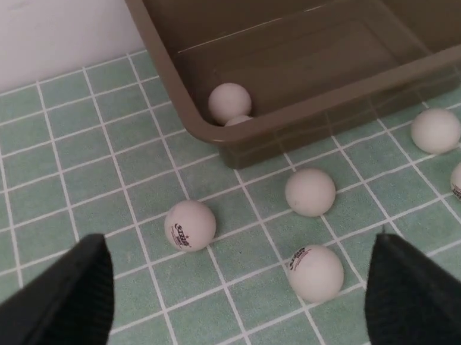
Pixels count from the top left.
Looking at this image, is the table tennis ball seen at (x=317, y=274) narrow enough for a gripper whose fingers open to 0.02 m? Answer in JSON.
Answer: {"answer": false}
On the screen, which way vertically is the box seen at (x=333, y=11) from the table tennis ball? Up or down? Answer in JSON.
Answer: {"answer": "up"}
Against the box seen at (x=333, y=11) as a reference, what is the depth of the table tennis ball relative to the camera? Answer farther or closer. Answer in JSON.
Answer: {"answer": "closer"}
To be horizontally centred in the wrist-camera photo, does the table tennis ball need to move right or left? Answer in JSON.
Answer: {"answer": "left"}
Which horizontal direction should the box seen at (x=333, y=11) be moved so that it is in the centre of the image, not off to one side? Answer in JSON.
Answer: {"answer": "left"}
